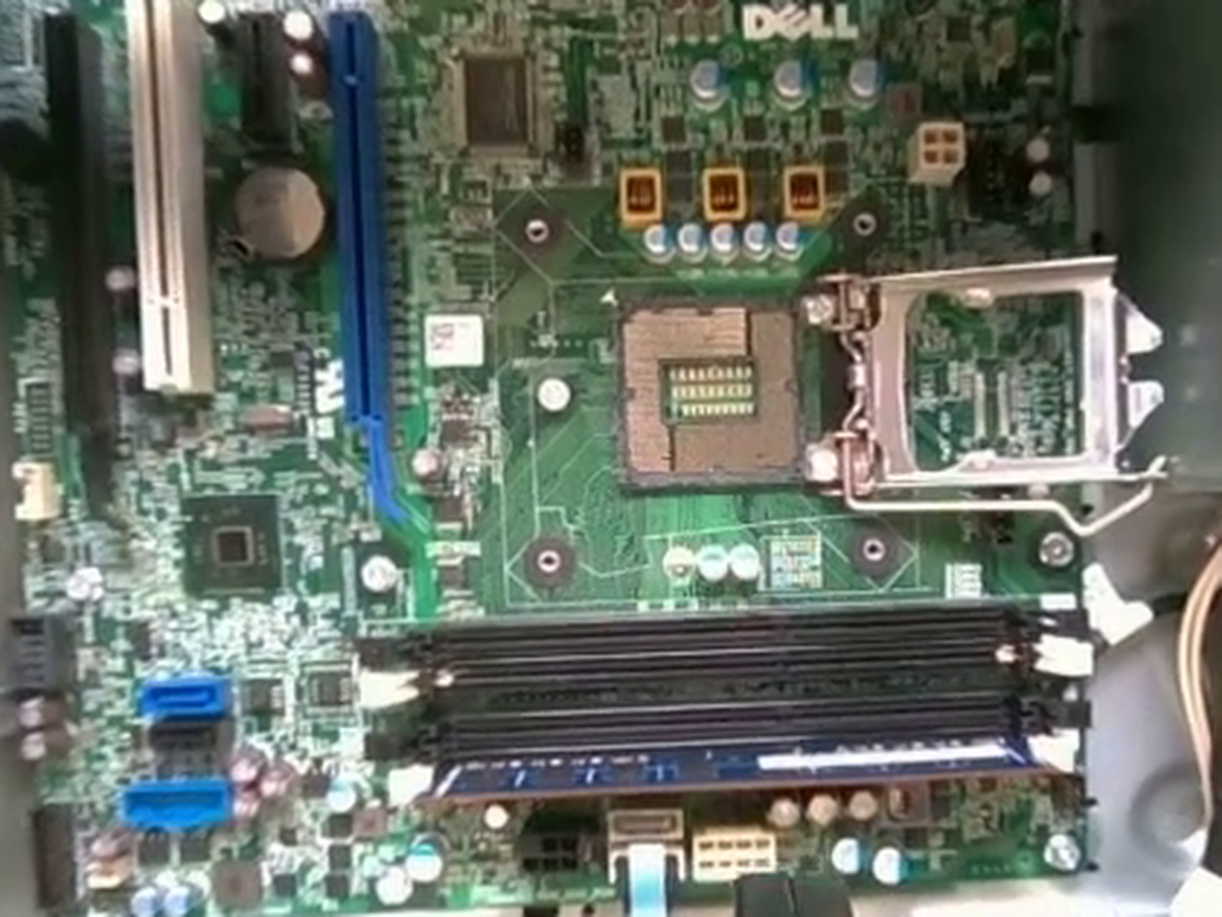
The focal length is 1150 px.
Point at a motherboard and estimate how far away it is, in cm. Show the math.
Position in the image: (554, 467)
Opposite edges: (16, 385), (1118, 385)
Apparent size = 1118 − 16 = 1102 px
True size ≈ 24.3 cm
Distance from the camera = focal length × true size / apparent size = 1150 × 24.3 / 1102 = 25.4 cm
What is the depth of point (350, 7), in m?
0.26
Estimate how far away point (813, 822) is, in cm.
26.2
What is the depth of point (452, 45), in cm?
25.7
